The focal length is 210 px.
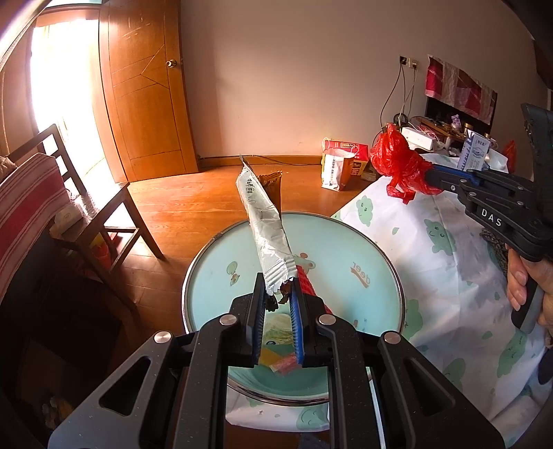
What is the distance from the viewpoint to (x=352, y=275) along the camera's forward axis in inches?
10.74

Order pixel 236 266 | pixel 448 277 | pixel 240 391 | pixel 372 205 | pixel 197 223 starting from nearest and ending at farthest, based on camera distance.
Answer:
pixel 240 391
pixel 448 277
pixel 236 266
pixel 372 205
pixel 197 223

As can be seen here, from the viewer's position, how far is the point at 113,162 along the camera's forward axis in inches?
61.50

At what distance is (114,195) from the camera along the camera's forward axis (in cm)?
66.8

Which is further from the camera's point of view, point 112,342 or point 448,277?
point 112,342

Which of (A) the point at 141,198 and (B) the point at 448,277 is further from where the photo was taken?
(A) the point at 141,198

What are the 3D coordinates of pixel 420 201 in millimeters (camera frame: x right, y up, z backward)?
(224, 39, -277)

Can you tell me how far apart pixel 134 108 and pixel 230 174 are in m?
1.037

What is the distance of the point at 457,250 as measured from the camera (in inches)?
7.73

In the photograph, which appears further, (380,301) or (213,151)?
(213,151)

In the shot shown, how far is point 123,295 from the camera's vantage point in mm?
712

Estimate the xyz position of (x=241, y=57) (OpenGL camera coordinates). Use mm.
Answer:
(-260, 1249, -1185)

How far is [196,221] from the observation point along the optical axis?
1.233 metres

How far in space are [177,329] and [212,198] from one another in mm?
926

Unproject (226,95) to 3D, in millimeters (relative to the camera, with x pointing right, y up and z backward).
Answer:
(-387, 1015, -1388)

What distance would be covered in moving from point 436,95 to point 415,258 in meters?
1.704

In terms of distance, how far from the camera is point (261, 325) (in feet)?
0.266

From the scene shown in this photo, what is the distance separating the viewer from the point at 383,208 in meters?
0.320

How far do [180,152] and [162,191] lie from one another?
0.353 m

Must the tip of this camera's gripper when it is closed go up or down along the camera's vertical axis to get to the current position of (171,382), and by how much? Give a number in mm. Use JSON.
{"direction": "down", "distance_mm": 17}

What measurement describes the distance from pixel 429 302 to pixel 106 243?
55.71 inches

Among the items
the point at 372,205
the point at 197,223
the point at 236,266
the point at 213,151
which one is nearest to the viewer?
the point at 236,266

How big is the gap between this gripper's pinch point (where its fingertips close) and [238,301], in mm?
42

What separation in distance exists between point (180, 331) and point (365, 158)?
156.5 cm

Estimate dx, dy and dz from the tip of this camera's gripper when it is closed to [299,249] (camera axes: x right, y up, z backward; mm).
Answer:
(33, 1, -182)

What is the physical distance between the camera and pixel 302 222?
0.917ft

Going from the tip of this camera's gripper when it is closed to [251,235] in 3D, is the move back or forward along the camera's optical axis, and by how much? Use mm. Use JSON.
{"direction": "forward", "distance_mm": 146}
